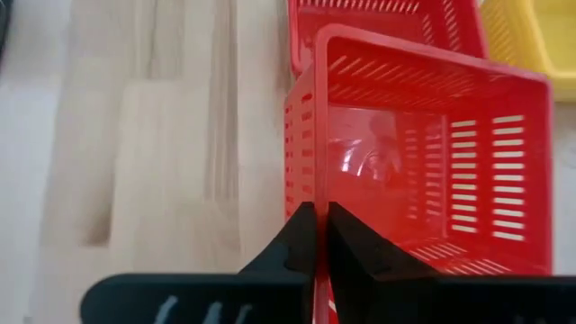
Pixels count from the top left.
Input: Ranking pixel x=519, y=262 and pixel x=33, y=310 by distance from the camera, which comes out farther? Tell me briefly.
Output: Farther: pixel x=33, y=310
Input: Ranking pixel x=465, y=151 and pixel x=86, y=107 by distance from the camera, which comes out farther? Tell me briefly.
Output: Farther: pixel x=86, y=107
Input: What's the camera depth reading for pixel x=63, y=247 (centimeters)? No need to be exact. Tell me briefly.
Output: 20 cm.
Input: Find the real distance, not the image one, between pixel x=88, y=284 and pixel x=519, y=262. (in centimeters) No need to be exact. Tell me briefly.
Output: About 27 cm, straight-line.
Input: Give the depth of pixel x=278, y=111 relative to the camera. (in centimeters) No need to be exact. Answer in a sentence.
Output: I'd estimate 25 cm.
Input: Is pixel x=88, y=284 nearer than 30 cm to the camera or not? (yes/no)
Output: yes
